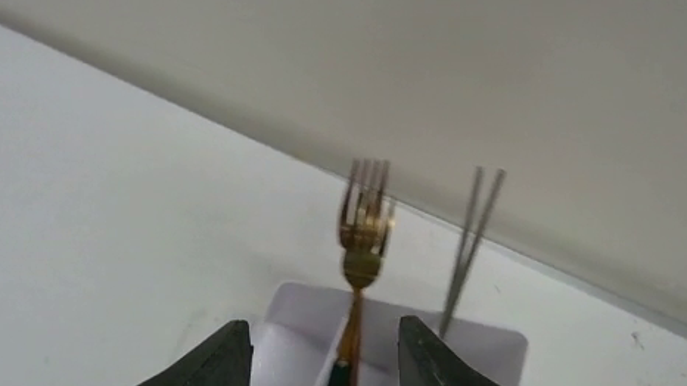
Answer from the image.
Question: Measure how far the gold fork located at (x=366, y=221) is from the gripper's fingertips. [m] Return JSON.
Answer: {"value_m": 0.192}

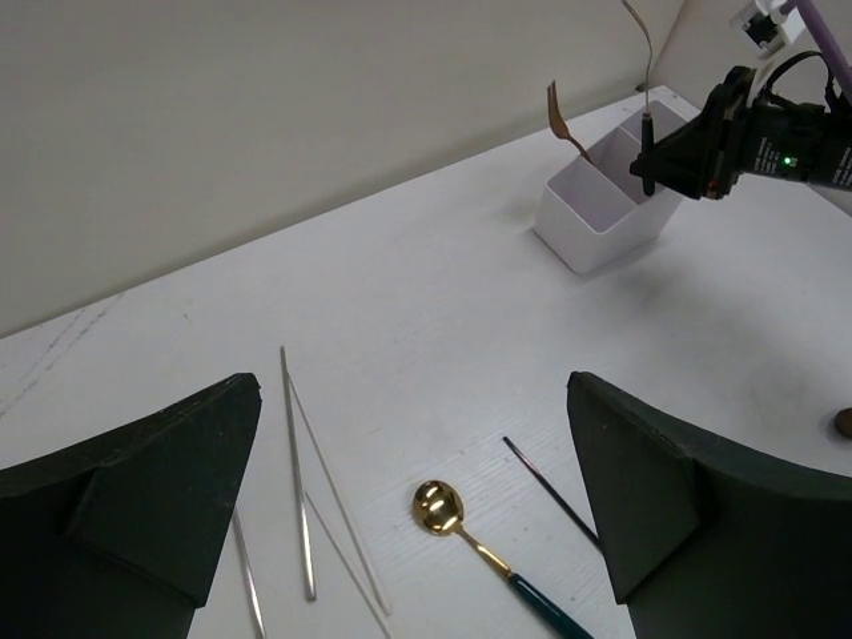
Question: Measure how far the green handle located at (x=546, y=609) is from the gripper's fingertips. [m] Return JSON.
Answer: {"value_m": 0.342}

